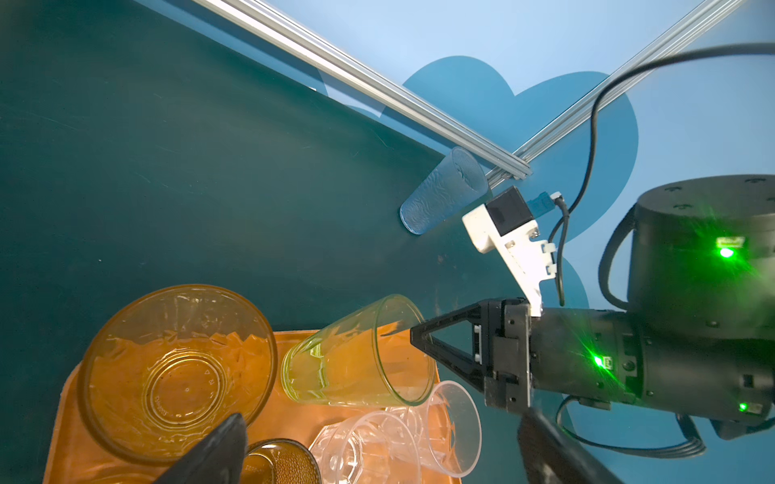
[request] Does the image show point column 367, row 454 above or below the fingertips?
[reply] below
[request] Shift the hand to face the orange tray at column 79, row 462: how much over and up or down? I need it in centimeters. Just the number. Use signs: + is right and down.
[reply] -21, +11
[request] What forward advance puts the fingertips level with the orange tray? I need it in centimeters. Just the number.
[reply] 5
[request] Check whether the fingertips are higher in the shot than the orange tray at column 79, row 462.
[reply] yes
